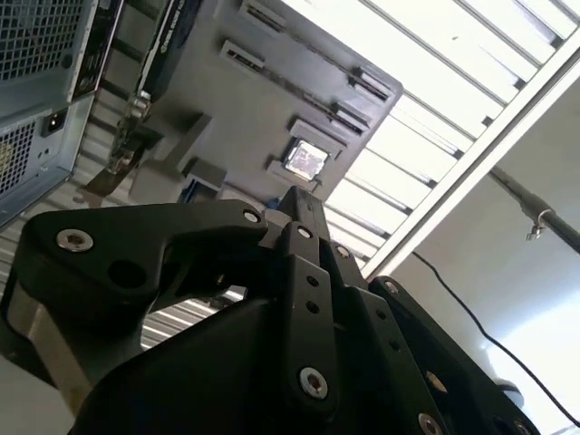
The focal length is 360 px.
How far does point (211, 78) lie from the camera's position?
323 mm

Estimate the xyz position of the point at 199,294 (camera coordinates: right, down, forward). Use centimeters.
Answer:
(-2.5, 2.1, 9.9)

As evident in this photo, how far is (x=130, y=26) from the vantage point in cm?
30.9

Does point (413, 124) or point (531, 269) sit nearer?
point (413, 124)

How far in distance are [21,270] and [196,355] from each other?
0.037 meters

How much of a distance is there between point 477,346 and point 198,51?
184.4 centimetres

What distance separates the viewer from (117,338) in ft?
0.229

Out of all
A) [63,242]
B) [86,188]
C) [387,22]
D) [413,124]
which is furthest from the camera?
[413,124]

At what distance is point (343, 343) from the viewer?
87 millimetres

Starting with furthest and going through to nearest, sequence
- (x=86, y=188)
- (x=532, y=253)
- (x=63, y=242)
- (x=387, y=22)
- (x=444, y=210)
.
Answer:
(x=532, y=253), (x=444, y=210), (x=387, y=22), (x=86, y=188), (x=63, y=242)

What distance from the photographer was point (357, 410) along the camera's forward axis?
0.227 ft

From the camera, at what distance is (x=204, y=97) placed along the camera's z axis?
33.2cm

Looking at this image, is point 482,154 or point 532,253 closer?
point 482,154

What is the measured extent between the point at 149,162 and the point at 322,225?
0.141 meters

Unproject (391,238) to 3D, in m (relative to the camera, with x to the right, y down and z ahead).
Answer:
(0.120, 0.026, 0.422)

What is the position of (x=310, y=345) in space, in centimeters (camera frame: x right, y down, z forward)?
(0.4, 2.5, 7.0)

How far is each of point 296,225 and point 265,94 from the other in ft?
0.785

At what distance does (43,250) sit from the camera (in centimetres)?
6.5

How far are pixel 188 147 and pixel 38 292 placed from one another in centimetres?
22.0

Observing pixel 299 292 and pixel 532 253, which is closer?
pixel 299 292

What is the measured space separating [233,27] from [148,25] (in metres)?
0.076

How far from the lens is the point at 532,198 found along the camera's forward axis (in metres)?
0.520

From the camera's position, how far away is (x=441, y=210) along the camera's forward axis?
40.0 centimetres
